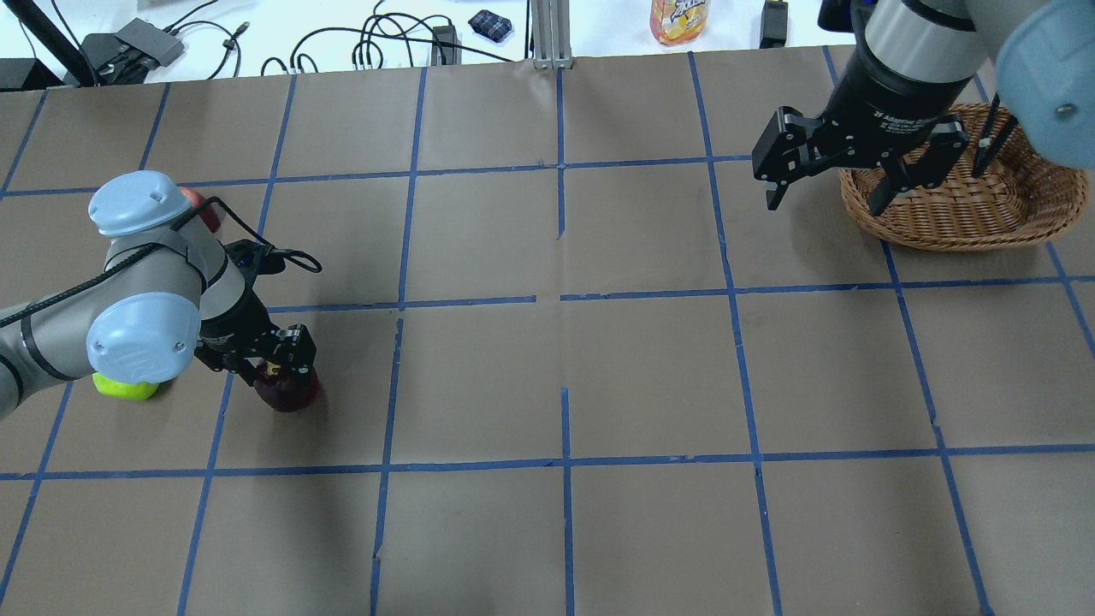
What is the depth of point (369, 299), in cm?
90.3
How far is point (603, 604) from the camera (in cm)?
71.4
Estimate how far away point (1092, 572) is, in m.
0.702
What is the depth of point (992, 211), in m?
0.890
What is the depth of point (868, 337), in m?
0.832
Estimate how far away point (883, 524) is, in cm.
74.0
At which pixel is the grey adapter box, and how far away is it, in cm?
(163, 46), 122.8 cm
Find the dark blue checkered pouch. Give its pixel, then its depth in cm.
(493, 26), 120.6 cm
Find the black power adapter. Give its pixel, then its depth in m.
(774, 15), 1.161 m
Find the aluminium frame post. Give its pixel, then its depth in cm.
(552, 48), 102.7 cm
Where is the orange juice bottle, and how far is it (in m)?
(672, 22), 1.143 m
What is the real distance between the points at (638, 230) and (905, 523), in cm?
52.5
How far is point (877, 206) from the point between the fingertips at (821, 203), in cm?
4.6
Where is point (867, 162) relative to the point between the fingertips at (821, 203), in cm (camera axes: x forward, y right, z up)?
-7.0, 0.5, 2.0
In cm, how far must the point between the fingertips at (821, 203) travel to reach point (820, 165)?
7.8
